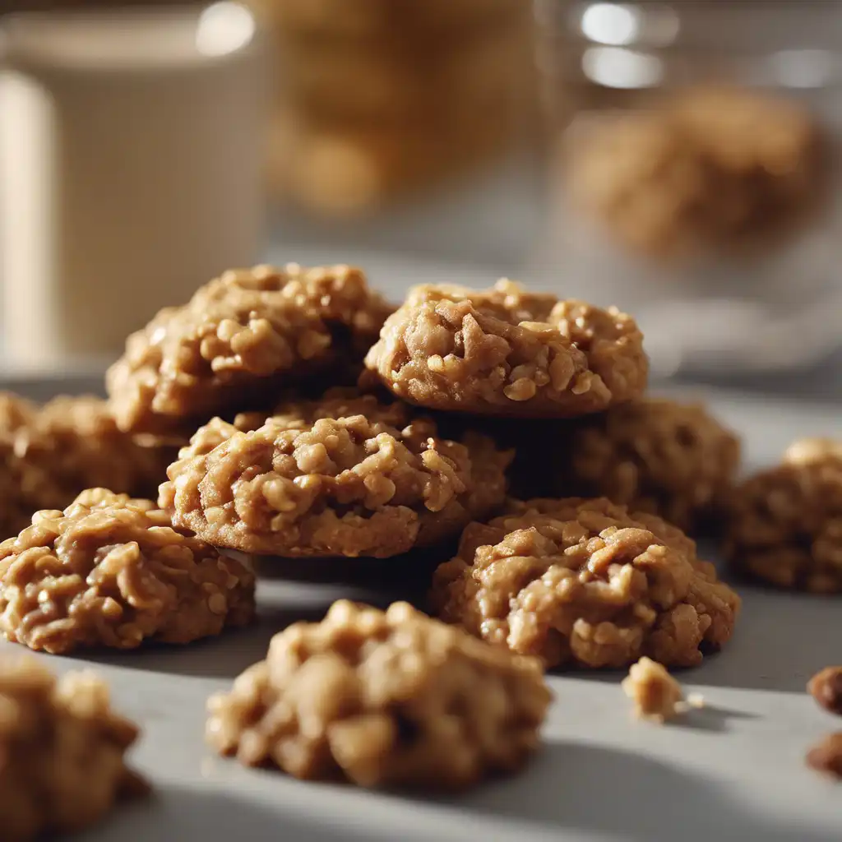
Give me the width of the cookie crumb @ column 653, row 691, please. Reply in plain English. Just about 9 mm.
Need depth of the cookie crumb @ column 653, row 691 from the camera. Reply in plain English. Maybe 384 mm.
